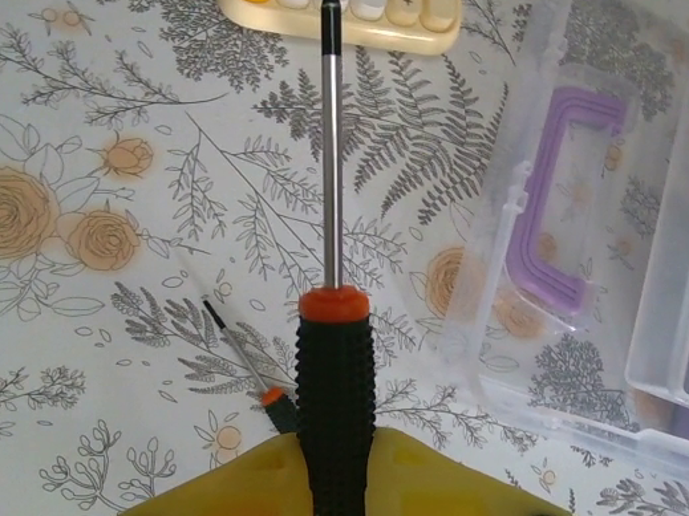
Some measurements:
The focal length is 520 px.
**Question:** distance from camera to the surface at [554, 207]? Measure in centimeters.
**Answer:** It's roughly 29.9 centimeters from the lens.

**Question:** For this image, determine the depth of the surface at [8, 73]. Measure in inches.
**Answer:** It's 8.7 inches away.

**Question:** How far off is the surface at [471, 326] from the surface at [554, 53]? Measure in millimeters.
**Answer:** It comes to 172 millimeters.

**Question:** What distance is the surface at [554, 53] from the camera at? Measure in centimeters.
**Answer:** Close to 31.2 centimeters.

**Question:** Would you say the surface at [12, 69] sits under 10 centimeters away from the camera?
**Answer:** no

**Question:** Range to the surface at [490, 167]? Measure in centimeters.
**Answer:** Looks like 28.9 centimeters.

